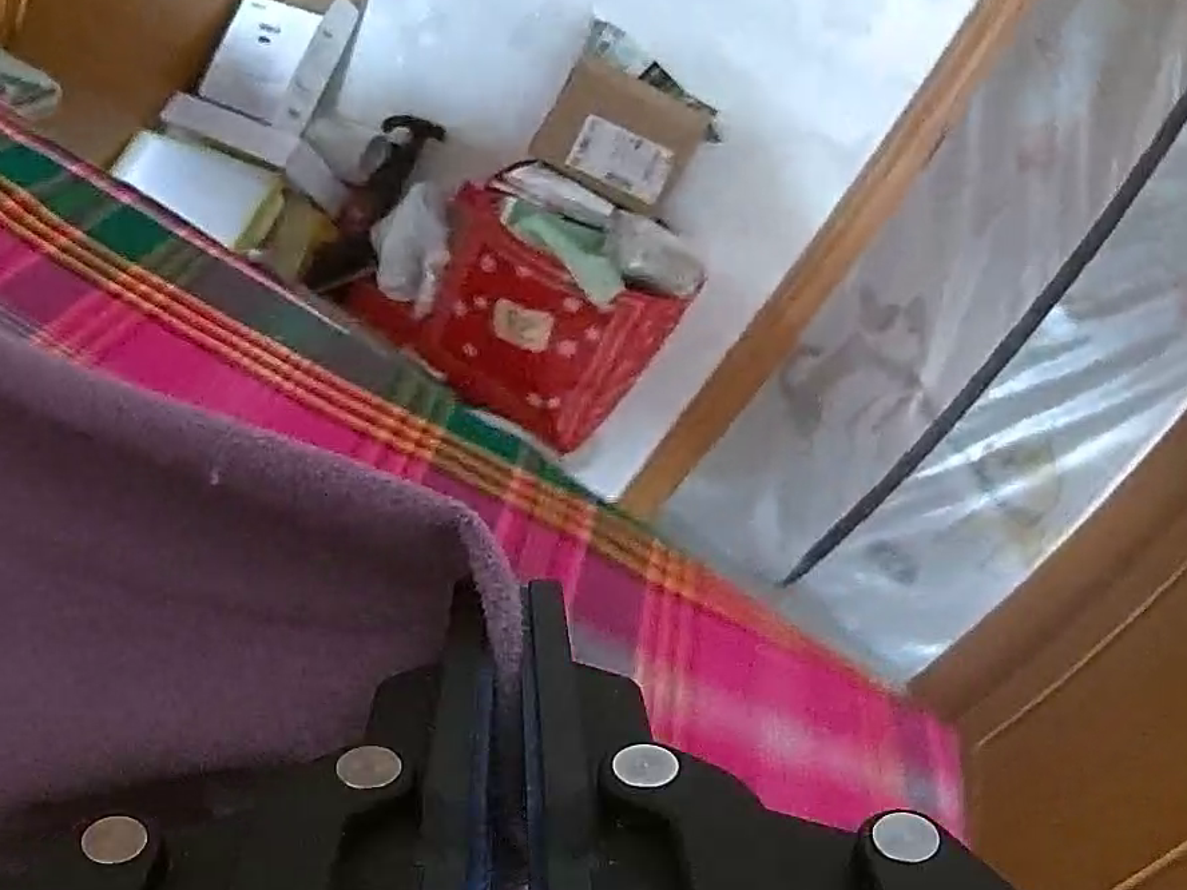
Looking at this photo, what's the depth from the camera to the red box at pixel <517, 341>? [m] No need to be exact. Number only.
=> 1.03
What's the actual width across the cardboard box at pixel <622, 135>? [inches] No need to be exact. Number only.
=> 7
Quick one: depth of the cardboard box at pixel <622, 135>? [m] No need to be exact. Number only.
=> 1.03
